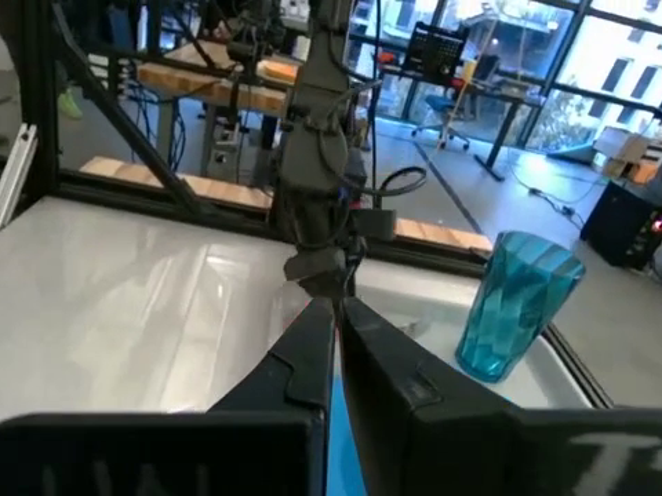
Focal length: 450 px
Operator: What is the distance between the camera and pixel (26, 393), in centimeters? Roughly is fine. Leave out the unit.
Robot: 36
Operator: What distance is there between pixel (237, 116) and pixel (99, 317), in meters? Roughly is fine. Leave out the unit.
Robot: 1.34
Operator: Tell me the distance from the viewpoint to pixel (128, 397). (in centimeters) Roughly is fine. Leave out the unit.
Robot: 39
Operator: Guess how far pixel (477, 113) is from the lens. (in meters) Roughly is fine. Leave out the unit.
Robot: 4.98
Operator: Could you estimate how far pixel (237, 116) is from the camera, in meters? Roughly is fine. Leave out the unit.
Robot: 1.67
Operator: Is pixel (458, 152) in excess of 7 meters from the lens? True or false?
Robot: false
